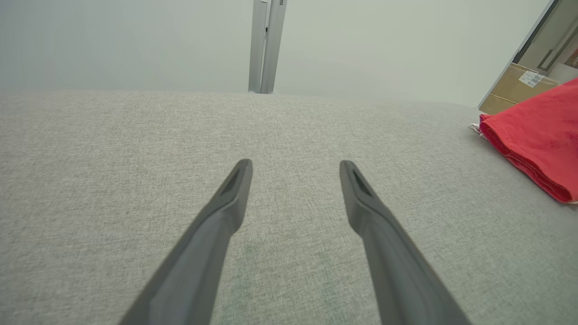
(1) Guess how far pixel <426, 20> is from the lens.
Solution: 64.5 centimeters from the camera.
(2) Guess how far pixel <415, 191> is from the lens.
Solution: 21.2 centimeters from the camera.
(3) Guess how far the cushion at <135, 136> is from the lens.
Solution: 20.4 centimeters from the camera.
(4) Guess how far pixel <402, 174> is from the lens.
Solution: 22.8 centimeters from the camera.
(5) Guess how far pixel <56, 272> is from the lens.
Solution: 11.0 centimeters from the camera.
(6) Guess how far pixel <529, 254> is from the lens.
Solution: 18.1 centimeters from the camera.
